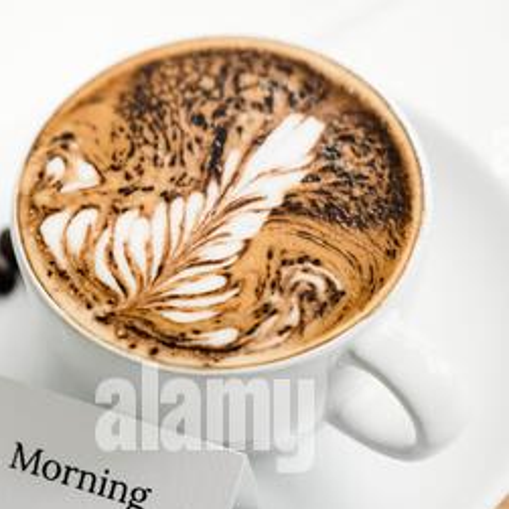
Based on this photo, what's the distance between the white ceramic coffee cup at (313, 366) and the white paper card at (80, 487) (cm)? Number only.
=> 6.7
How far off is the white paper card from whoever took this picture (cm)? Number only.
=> 46.1
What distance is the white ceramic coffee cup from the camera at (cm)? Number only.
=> 44.4
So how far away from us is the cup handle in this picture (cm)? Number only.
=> 44.2
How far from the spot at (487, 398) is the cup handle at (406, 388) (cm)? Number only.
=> 6.1
